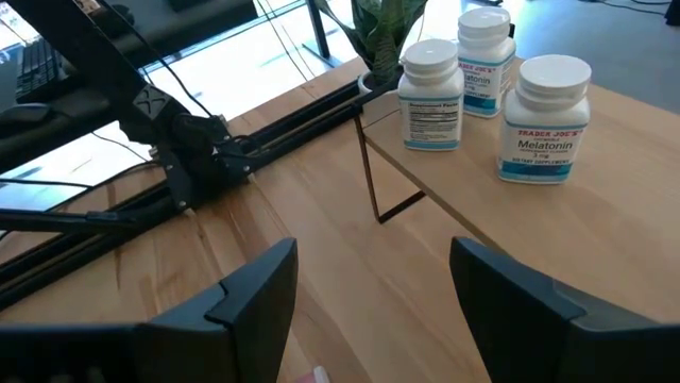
The distance from the camera to the point at (80, 167) is 0.66 meters.
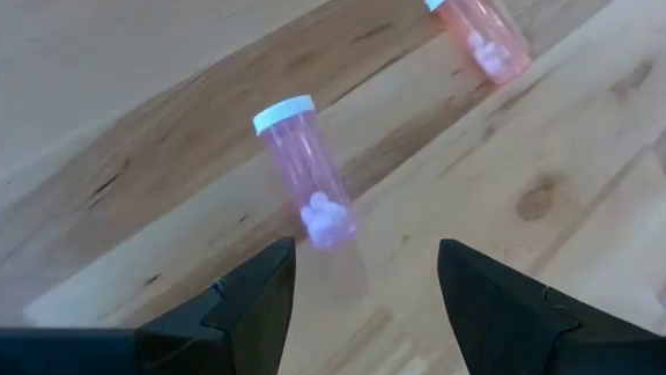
The distance from the camera to the point at (206, 16) is 0.17 meters.
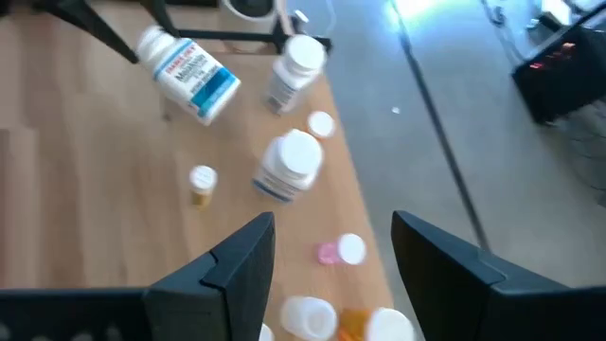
The distance from the camera to the point at (94, 134) is 0.42 meters.
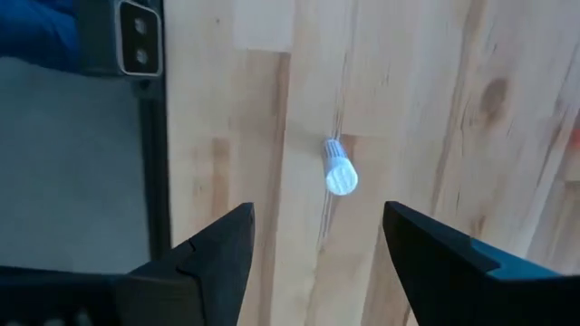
The distance from the camera to the point at (324, 35) is 0.21 meters.
